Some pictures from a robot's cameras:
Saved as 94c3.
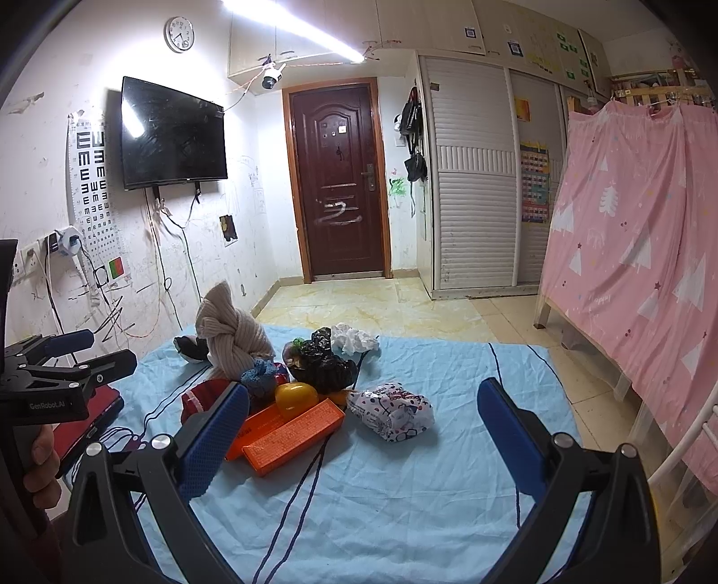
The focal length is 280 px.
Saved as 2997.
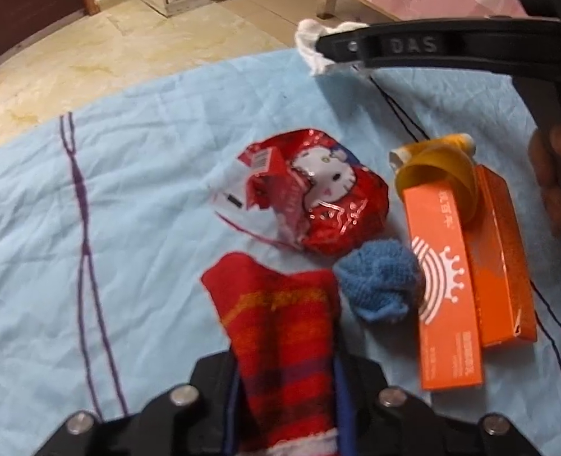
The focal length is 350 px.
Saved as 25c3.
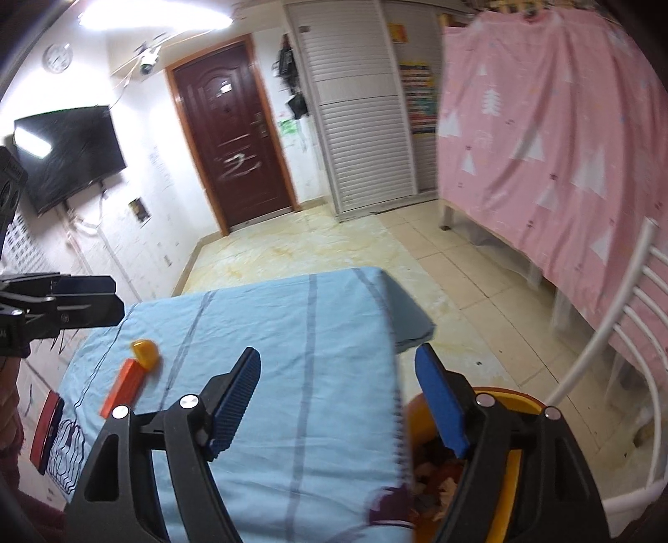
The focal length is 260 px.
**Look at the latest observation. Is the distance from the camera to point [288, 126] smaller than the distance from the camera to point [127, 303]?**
No

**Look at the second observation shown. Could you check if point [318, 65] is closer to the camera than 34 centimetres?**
Yes

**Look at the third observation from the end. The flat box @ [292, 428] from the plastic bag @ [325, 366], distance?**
6.7 centimetres

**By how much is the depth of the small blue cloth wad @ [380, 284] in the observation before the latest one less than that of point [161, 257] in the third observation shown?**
160.1 centimetres

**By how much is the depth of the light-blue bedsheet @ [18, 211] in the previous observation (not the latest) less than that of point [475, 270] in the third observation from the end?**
195.7 centimetres

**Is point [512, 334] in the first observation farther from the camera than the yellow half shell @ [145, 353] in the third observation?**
Yes

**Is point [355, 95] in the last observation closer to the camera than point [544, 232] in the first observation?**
Yes

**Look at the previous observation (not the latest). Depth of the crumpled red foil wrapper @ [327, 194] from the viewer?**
14.3 centimetres

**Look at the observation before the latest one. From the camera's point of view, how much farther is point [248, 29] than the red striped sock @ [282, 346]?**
151.0 centimetres

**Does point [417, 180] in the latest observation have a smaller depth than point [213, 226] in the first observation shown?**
No

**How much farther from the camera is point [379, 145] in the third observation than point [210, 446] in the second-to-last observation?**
180.7 centimetres

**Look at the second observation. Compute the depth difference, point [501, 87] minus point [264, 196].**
10.6 centimetres

